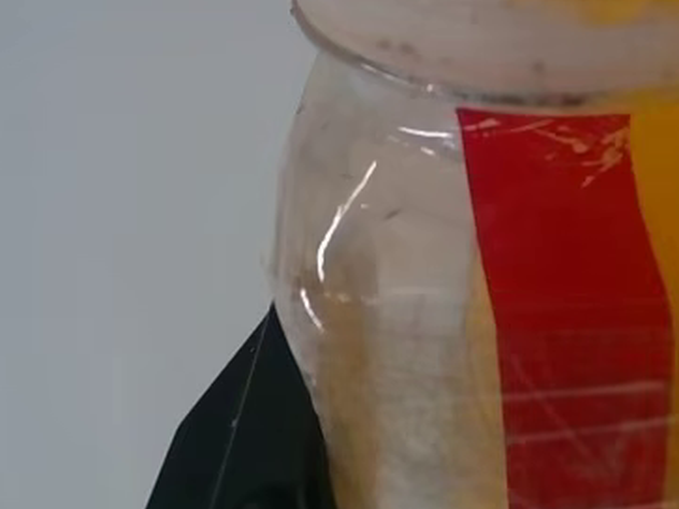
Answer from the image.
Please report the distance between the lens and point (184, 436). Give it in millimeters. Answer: roughly 65 millimeters
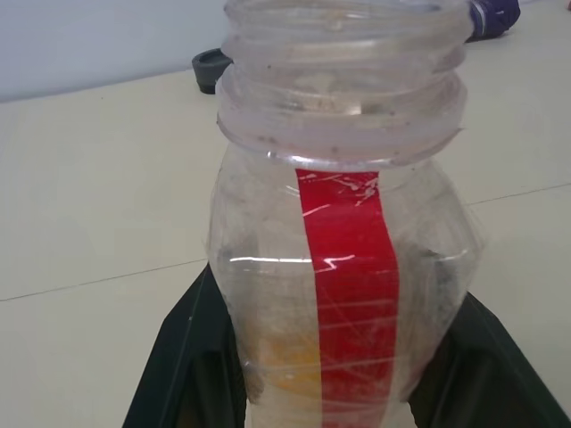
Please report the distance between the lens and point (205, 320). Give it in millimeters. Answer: roughly 63 millimeters
